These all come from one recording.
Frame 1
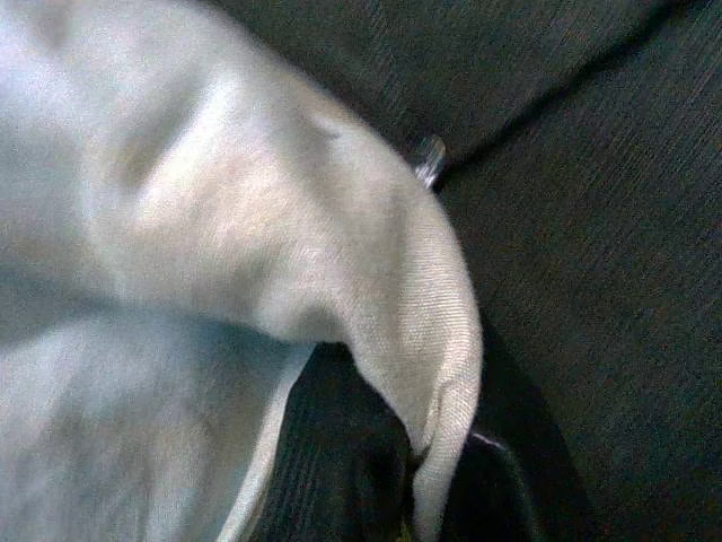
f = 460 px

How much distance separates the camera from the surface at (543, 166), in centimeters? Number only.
8.4

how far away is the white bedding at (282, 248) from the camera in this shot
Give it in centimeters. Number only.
6.4

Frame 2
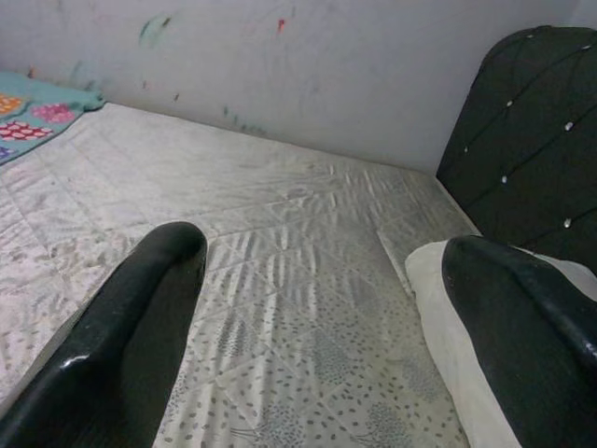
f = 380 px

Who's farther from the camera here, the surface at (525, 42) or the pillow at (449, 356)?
surface at (525, 42)

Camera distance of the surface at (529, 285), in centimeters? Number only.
7.1

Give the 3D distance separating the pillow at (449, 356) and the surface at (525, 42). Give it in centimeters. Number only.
98.8

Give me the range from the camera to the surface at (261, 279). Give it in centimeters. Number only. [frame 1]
6.5

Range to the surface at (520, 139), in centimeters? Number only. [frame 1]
8.5

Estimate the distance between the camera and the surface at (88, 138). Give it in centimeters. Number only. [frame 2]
103.4

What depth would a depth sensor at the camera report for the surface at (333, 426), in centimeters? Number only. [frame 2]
46.7

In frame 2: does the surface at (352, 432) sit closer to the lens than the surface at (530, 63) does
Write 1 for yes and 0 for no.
1

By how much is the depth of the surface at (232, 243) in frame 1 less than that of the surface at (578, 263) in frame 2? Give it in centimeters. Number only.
67.5

